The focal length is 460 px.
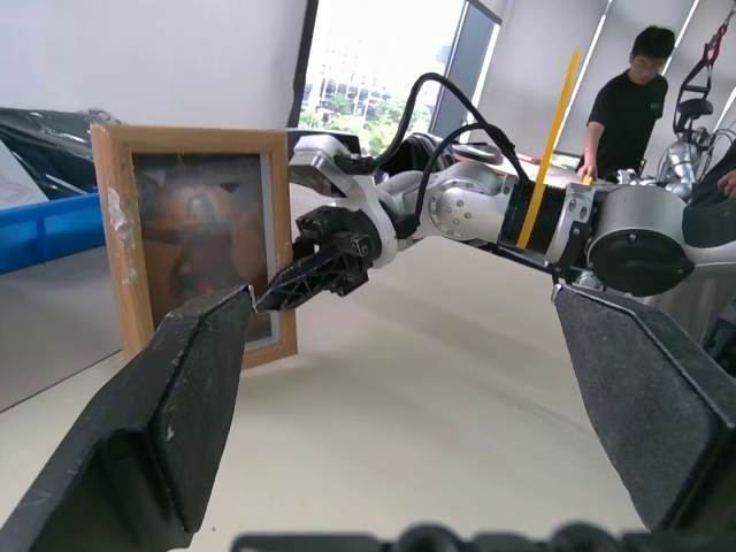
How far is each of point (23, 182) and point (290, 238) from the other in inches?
10.97

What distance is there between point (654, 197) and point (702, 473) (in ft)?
1.10

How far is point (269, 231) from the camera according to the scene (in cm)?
31.8

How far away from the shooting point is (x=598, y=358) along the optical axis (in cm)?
8.6

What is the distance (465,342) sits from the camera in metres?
0.45

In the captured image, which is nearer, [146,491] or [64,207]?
[146,491]

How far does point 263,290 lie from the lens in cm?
32.5

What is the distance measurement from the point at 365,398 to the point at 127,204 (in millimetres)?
209

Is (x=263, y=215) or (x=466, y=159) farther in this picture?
(x=466, y=159)

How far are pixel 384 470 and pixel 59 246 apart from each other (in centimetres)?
36.2

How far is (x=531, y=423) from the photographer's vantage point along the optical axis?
352 millimetres

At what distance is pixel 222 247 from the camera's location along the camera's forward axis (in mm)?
302

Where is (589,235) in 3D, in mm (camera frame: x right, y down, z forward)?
(170, -33, 345)

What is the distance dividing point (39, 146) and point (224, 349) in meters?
0.49

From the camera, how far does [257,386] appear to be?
0.33m

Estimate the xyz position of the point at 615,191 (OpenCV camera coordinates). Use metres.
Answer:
(0.194, -0.068, 0.352)

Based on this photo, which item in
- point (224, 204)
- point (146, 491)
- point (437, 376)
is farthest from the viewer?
point (437, 376)

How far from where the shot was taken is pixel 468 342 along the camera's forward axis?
1.467 ft

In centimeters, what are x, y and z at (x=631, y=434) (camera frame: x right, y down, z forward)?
(4.4, 2.6, 7.5)

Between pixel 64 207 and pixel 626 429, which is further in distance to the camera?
pixel 64 207

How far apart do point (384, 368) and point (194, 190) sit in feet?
0.67

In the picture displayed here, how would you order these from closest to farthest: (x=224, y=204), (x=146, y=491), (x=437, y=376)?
1. (x=146, y=491)
2. (x=224, y=204)
3. (x=437, y=376)

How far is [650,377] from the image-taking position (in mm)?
72
